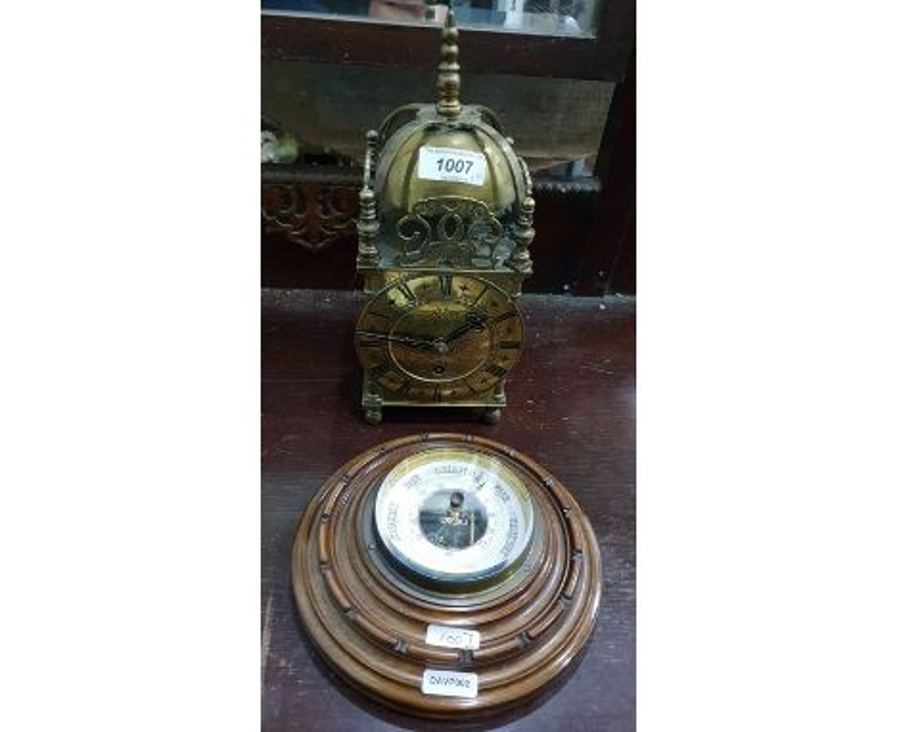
Not the length, the width: how wide is the circular wooden case? Answer: 8.3 inches
what length is the brass finial located at <449, 69> Answer: 3.3 inches
Find the real distance, not the image one, between the clock dial located at <439, 336> and the barometer glass located at <455, 516>. Answer: 6.4 inches
Ignore everything else; how wide is the clock dial located at <439, 336>? Answer: 5.2 inches
Give me the width of the brass finial located at <449, 69>, please. Answer: 0.6 inches
Does the barometer glass fit in 3 inches of space side to side? Yes or no? Answer: no
